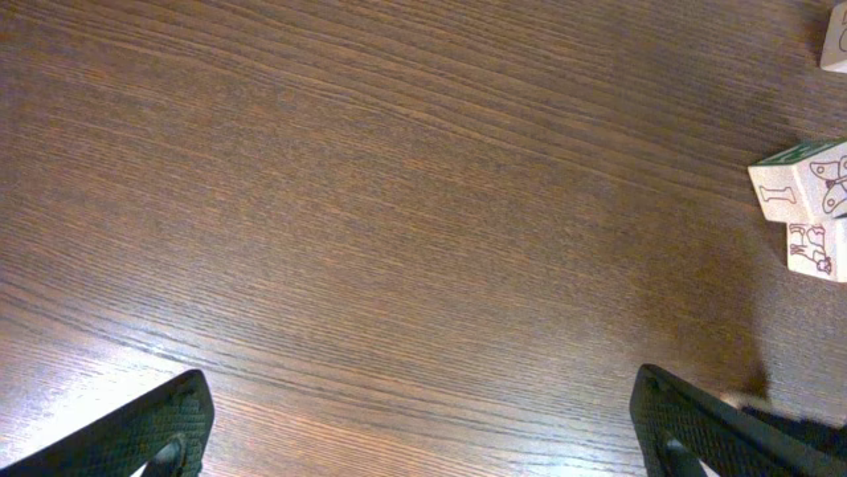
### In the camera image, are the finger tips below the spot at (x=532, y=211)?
Yes.

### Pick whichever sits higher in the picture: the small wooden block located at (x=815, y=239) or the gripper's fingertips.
The small wooden block located at (x=815, y=239).

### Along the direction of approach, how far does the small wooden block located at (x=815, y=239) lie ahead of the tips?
11.4 centimeters.

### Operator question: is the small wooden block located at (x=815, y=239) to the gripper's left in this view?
No.

